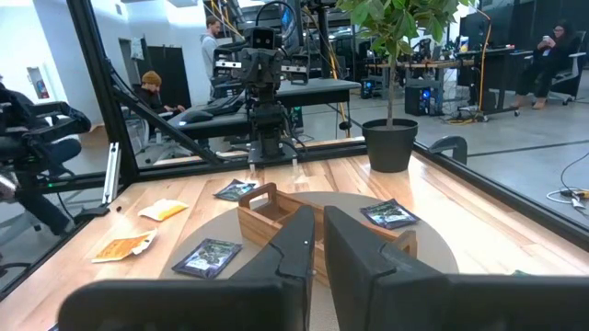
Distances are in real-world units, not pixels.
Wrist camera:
Between the spot at (124,37) and the spot at (552,36), the distance is 5.7 meters.
The camera's distance to the spot at (105,96) is greater than its distance to the spot at (76,216) by 0.1 meters.
Of the spot at (405,101) and the spot at (42,291), the one with the larger depth is the spot at (405,101).
As far as I can tell, the spot at (124,37) is 4.0 meters from the camera.
The distance between the lens and the spot at (545,173) is 2.4 meters.
In this image, the depth of the spot at (552,36) is roughly 3.9 meters.
The straight-line distance between the spot at (405,101) and the spot at (76,216) is 5.0 meters.
The spot at (545,173) and the spot at (105,96) are 3.1 meters apart.
